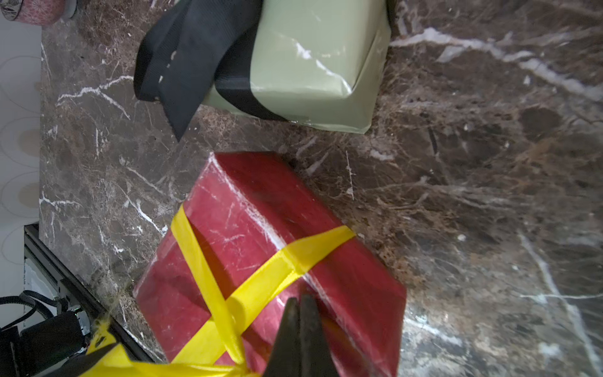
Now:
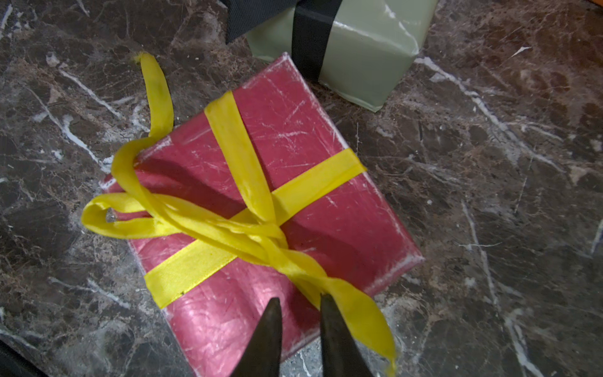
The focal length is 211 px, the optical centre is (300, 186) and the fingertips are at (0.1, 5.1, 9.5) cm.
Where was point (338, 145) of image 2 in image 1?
[272, 246]
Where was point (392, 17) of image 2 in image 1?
[307, 57]
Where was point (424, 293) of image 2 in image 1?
[469, 357]
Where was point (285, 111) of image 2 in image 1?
[223, 216]
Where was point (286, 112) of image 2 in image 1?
[224, 216]
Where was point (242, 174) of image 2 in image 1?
[201, 284]
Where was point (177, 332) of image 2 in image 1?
out of view
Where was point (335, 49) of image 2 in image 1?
[272, 104]
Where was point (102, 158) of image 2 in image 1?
[161, 228]
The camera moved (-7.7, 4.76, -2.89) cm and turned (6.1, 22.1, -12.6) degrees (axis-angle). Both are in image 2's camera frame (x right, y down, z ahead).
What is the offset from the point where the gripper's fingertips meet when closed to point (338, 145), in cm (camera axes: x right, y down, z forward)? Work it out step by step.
Same point in image 1: (272, 246)
Lens distortion: small
With the camera's turn undone = (272, 246) rotated by (-6.1, -22.1, 12.6) degrees = (158, 264)
Shift in x = 158 − 338 = -180 px
Pixels from centre = 158 − 300 = -142 px
Depth = (focal length × move right − pixels from centre × move ahead) ÷ shift = (211 × (-7.7) − (-142) × (-2.89)) ÷ (-180) = (-1624.7 − 410.38) ÷ (-180) = -2035.08 ÷ (-180) = 11.3 cm
Right of the camera = (x − centre x) × depth ÷ focal length = (338 − 300) × 11.3 ÷ 211 = 2.0 cm
Down from the camera = (y − centre y) × depth ÷ focal length = (145 − 186) × 11.3 ÷ 211 = -2.2 cm
Offset = (right, down, depth) − fingertips = (2.0, -2.2, 11.3) − (0.1, 5.1, 9.5) = (1.9, -7.3, 1.8) cm
Between the fingers? no
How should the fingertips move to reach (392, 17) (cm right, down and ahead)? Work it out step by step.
Same point in image 1: (307, 57)
Lens distortion: small
With the camera's turn undone = (307, 57) rotated by (-6.1, -22.1, 12.6) degrees = (251, 78)
Shift in x = 251 − 392 = -141 px
Pixels from centre = 251 − 300 = -49 px
Depth = (focal length × move right − pixels from centre × move ahead) ÷ shift = (211 × (-7.7) − (-49) × (-2.89)) ÷ (-141) = (-1624.7 − 141.61) ÷ (-141) = -1766.31 ÷ (-141) = 12.5 cm
Right of the camera ≈ 5.5 cm
Down from the camera ≈ -9.4 cm
Offset = (right, down, depth) − fingertips = (5.5, -9.4, 12.5) − (0.1, 5.1, 9.5) = (5.4, -14.5, 3.0) cm
Between the fingers? no
